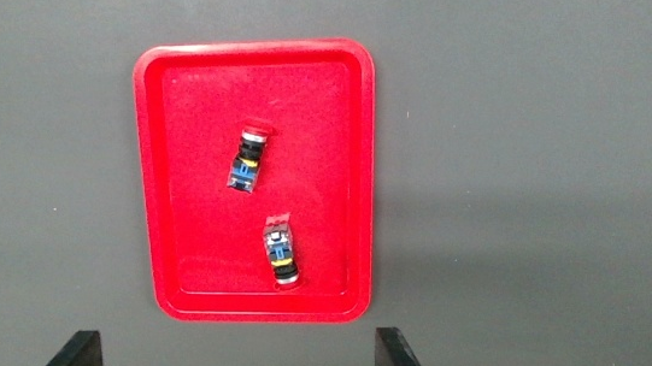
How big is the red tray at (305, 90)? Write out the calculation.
Real span ≈ 33.3 cm
Opposite edges: (254, 42), (254, 320)
Span in the image = 320 − 42 = 278 px
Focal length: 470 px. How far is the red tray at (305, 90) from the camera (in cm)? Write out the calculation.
Depth = focal length × real span ÷ span in the image = 470 × 33.3 ÷ 278 = 56.3 cm
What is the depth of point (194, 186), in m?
0.57
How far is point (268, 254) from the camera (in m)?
0.56
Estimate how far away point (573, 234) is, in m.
0.55
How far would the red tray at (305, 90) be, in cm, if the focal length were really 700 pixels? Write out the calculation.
Depth = focal length × real span ÷ span in the image = 700 × 33.3 ÷ 278 = 83.8 cm
